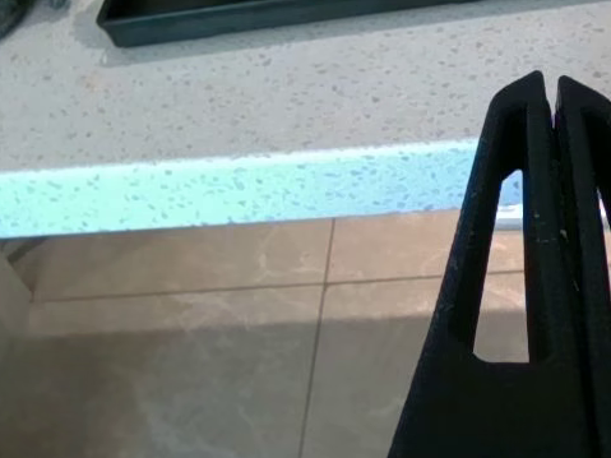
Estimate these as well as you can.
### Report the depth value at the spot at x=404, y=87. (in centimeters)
Around 37 centimeters.

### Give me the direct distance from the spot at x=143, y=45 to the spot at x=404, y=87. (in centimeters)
Around 14 centimeters.

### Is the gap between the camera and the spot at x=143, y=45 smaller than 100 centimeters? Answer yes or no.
Yes.

